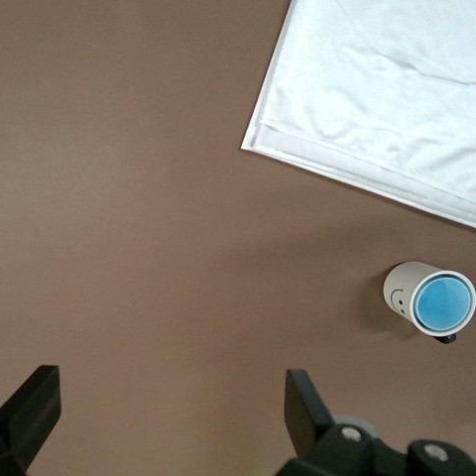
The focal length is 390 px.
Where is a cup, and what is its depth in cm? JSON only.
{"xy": [435, 297], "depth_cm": 53.4}
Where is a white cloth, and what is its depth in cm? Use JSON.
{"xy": [385, 98], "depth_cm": 56.5}
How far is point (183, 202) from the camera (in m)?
0.581
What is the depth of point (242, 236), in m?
0.592
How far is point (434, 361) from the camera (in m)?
0.635
